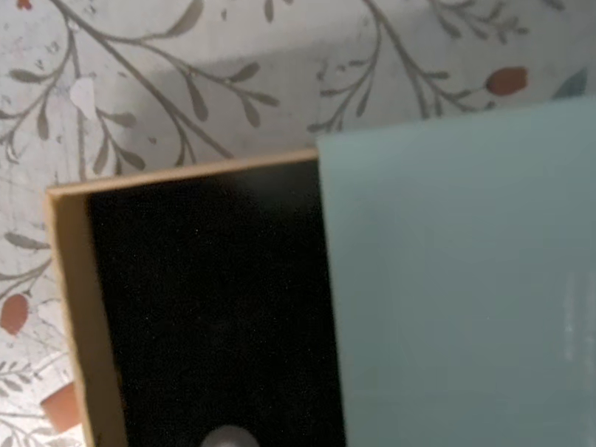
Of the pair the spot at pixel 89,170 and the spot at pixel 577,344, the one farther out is the spot at pixel 89,170.
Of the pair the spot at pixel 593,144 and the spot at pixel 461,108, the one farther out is the spot at pixel 461,108.
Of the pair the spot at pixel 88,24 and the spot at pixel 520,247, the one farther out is the spot at pixel 88,24.
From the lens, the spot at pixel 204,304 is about 0.099 metres away.
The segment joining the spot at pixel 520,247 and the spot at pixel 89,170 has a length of 0.094 metres.
